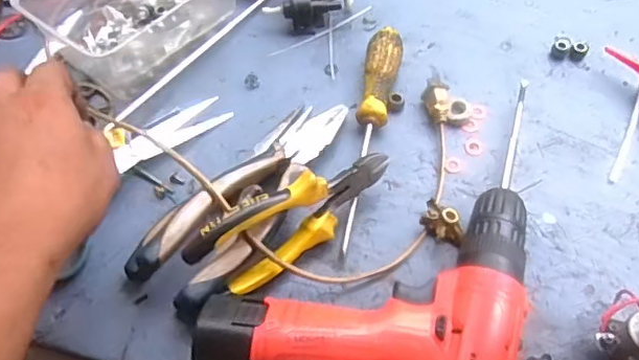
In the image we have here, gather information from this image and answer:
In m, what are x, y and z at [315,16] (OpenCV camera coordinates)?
(-0.003, -0.157, 0.554)

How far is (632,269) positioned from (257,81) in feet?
1.13

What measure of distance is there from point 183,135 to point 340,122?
0.424 ft

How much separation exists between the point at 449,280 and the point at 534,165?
15.5 centimetres

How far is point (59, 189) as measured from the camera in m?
0.31

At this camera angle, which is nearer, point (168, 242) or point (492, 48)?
point (168, 242)

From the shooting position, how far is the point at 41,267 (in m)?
0.29

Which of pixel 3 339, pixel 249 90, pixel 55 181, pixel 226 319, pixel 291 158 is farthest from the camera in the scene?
pixel 249 90

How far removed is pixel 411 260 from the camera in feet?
1.43

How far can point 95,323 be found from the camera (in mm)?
421

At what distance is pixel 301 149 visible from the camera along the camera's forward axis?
47.4 cm

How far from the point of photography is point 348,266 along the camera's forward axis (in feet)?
1.42

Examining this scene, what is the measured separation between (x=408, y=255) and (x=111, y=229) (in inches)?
8.66

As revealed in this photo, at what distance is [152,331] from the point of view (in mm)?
415

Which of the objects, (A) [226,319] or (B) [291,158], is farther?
(B) [291,158]

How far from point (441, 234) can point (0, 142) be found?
0.934 ft

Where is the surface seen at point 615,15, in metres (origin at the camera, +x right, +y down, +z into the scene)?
(0.306, -0.170, 0.573)

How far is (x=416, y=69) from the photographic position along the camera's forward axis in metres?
0.54

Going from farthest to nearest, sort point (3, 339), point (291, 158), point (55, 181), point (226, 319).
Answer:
1. point (291, 158)
2. point (226, 319)
3. point (55, 181)
4. point (3, 339)

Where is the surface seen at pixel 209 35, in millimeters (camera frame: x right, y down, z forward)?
(-103, -139, 563)

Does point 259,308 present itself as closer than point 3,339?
No

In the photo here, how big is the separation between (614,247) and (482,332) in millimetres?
154

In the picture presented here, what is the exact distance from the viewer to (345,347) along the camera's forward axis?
35.9 centimetres
